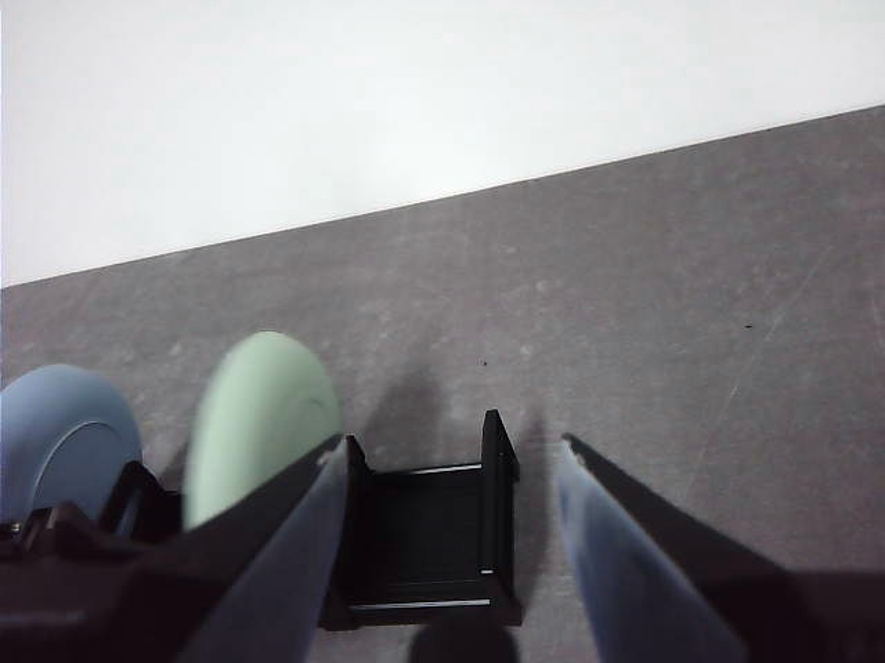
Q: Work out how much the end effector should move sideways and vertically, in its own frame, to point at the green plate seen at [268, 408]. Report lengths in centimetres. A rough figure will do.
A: Left by 10 centimetres, down by 10 centimetres
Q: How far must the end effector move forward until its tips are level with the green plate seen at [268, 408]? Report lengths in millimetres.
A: 199 millimetres
